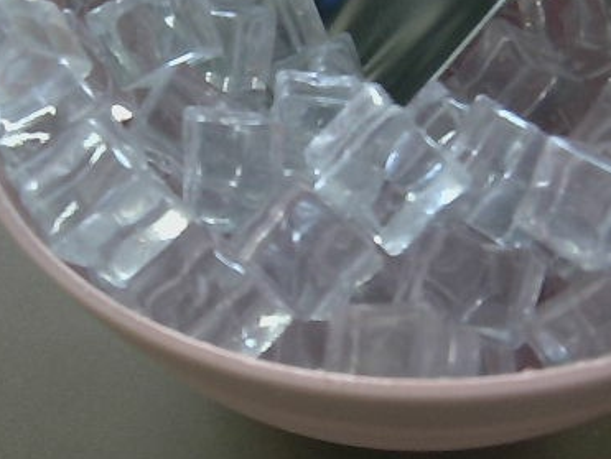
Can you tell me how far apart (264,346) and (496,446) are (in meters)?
0.099

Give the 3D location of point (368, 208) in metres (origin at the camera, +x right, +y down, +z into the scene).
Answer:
(0.013, -0.005, 0.164)

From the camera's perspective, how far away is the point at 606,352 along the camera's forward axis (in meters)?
0.125

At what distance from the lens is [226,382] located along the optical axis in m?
0.128

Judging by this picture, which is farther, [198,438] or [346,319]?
[198,438]

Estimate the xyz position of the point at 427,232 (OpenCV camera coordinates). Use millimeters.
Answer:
(25, 1, 157)

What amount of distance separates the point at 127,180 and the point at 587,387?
0.329 ft

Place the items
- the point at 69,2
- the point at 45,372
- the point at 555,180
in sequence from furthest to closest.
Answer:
the point at 45,372, the point at 69,2, the point at 555,180

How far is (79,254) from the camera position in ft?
0.475

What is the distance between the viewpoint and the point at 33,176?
155mm

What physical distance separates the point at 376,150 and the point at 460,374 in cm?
6.2

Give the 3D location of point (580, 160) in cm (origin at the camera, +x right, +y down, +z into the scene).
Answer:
(5.5, -1.4, 15.7)

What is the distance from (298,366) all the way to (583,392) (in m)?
0.046

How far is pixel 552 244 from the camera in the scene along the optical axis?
0.148 meters

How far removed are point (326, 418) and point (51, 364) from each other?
0.427 feet

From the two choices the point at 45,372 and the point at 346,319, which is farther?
the point at 45,372

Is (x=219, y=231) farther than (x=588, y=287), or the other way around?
(x=219, y=231)

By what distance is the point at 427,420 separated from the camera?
0.417 ft

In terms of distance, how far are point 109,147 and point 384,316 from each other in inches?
2.93

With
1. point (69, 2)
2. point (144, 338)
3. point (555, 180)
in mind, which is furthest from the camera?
point (69, 2)

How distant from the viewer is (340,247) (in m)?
0.155

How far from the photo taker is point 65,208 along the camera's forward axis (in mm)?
153

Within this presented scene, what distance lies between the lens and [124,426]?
219 millimetres
